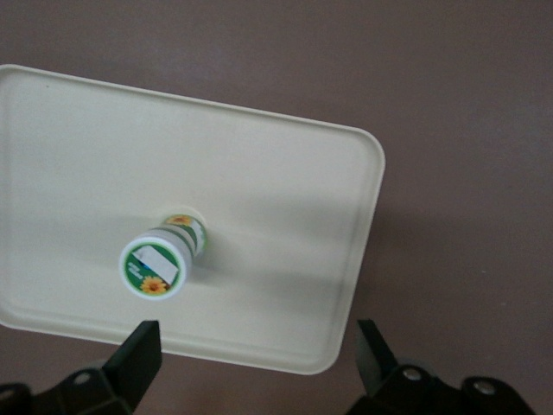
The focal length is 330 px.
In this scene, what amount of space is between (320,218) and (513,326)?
0.252 metres

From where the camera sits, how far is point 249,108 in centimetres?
31.6

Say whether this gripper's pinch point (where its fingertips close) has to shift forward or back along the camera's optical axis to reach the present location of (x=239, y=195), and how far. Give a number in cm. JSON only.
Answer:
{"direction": "forward", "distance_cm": 18.1}

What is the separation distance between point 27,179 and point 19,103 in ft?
0.242

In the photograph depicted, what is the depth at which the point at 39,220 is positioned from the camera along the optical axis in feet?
1.122

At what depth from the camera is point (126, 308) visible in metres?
0.362

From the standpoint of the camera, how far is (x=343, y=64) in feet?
1.021

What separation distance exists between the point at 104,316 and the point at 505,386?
1.254 ft

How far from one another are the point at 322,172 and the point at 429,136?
11.0cm

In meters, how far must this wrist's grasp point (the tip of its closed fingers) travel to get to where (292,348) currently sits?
0.241

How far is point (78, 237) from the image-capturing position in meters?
0.346

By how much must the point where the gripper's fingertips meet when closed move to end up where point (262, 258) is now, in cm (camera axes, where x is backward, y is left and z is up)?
(-19.5, 0.9, 0.0)

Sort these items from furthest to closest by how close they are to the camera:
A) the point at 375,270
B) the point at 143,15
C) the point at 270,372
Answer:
the point at 270,372, the point at 375,270, the point at 143,15

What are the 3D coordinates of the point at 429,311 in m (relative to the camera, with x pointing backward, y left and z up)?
(-0.364, -0.163, -0.114)

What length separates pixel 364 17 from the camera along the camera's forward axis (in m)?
0.303

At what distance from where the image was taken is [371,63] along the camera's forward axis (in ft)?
1.020

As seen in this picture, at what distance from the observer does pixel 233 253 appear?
0.349m

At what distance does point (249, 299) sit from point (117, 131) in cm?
21.7

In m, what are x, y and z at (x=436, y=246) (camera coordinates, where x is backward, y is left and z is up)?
(-0.348, -0.164, -0.041)

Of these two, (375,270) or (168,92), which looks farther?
(375,270)

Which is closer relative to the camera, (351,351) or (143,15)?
(143,15)

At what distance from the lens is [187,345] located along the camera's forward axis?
0.371 meters

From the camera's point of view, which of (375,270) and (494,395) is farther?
(375,270)

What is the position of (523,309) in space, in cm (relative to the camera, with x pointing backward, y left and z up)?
(-36.3, -26.7, -11.2)

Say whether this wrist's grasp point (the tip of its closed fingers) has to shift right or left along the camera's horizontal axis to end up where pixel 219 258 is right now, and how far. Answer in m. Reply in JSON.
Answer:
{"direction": "left", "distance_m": 0.054}

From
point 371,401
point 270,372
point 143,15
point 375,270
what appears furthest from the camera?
point 270,372

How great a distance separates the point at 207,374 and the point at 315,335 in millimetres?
133
